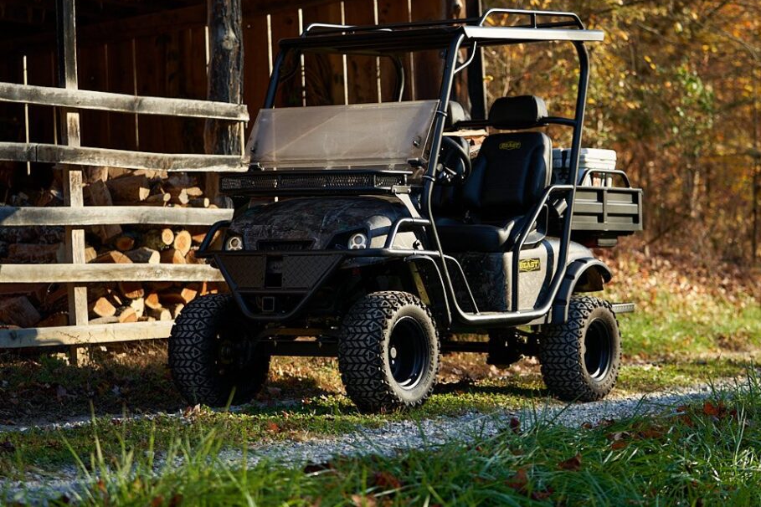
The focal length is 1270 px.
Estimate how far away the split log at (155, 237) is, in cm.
1012.5
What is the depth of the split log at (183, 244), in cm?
1021.9
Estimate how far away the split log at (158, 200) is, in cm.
1018.8
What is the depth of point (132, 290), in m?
9.930
